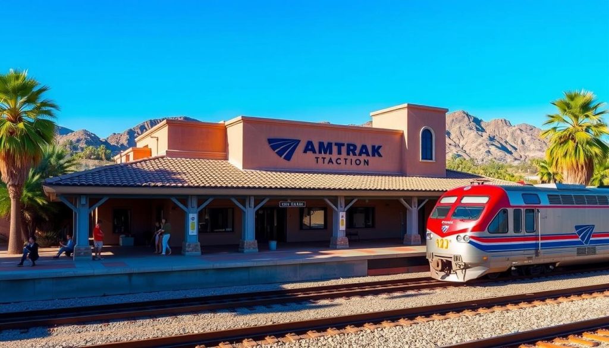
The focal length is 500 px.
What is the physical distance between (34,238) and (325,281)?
8.98m

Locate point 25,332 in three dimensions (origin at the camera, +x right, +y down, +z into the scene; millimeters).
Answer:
(-5327, 3029, 9625)

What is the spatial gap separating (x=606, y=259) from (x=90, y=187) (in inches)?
693

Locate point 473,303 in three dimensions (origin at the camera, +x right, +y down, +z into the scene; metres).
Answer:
(3.95, 3.03, 11.79)

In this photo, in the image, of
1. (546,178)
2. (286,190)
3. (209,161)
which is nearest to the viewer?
(286,190)

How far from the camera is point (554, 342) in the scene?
9000 mm

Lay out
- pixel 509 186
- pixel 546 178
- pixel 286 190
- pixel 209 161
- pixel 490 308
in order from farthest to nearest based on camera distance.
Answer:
pixel 546 178 > pixel 209 161 > pixel 286 190 > pixel 509 186 > pixel 490 308

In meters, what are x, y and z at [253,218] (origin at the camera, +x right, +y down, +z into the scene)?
(-1.91, 1.67, 18.92)

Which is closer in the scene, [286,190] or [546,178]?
[286,190]

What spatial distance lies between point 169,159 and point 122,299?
9.25m

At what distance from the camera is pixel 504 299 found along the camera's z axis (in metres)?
12.3

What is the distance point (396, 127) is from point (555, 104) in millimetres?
7842

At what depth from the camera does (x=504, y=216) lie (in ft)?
47.4

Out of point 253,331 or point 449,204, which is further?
point 449,204

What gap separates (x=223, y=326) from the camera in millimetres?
10086

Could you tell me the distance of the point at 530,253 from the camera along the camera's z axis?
15.1 meters

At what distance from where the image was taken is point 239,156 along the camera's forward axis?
2166 centimetres

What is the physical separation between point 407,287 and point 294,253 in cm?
535

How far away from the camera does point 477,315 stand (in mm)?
11078

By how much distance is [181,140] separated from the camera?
22.5 m

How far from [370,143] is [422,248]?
21.6 feet

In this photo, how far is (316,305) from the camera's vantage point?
1213cm
